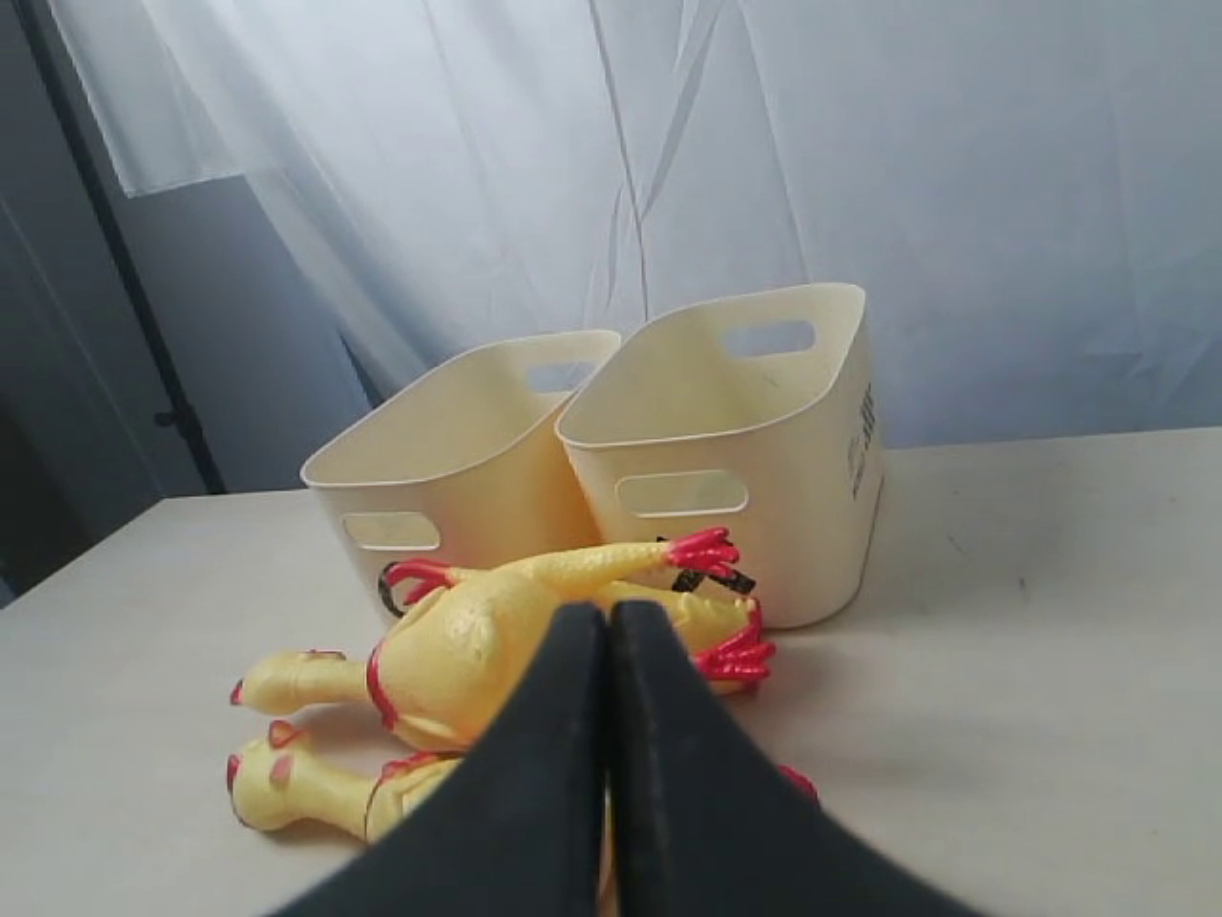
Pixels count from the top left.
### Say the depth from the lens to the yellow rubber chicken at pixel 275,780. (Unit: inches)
20.3 inches.

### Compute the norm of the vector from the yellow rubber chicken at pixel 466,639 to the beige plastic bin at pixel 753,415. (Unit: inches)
14.8 inches.

